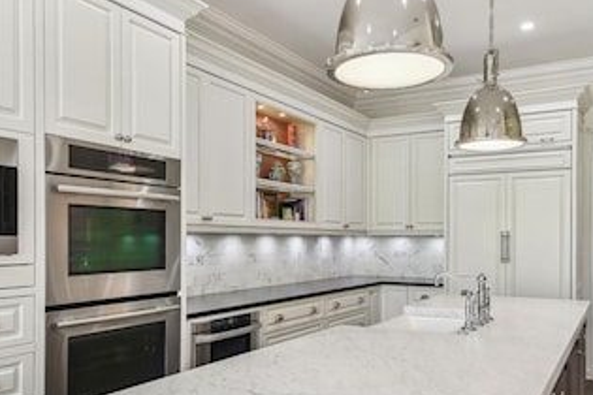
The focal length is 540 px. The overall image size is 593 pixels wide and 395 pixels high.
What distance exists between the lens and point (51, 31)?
2.42 metres

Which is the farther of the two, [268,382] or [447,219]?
[447,219]

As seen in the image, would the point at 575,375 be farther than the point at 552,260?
No

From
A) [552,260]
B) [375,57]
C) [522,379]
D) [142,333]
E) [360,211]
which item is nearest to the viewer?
[522,379]

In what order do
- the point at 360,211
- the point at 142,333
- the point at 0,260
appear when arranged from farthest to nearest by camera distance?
the point at 360,211
the point at 142,333
the point at 0,260

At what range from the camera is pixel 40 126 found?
2.34 metres

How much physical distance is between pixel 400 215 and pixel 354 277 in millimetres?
875

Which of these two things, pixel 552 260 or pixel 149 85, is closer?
pixel 149 85

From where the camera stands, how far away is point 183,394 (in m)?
1.34

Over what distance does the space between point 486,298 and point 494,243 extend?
2229 millimetres

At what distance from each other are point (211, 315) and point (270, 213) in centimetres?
148

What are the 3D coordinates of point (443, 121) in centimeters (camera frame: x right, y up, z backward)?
(143, 73, -518)

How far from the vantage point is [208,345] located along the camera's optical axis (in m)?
3.14

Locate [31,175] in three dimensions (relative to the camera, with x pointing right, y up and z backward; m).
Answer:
(-1.05, 0.08, -2.30)

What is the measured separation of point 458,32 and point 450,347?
10.2 feet

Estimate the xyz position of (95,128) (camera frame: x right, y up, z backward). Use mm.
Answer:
(-893, 301, -2564)

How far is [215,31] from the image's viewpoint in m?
4.15

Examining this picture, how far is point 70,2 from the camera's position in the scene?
2.50m

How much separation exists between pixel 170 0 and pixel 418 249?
3600 mm

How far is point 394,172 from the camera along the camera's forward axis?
5.43m

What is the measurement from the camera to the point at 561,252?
14.0 ft

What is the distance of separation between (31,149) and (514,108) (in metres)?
2.19

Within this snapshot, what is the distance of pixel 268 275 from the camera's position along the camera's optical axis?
4.69m
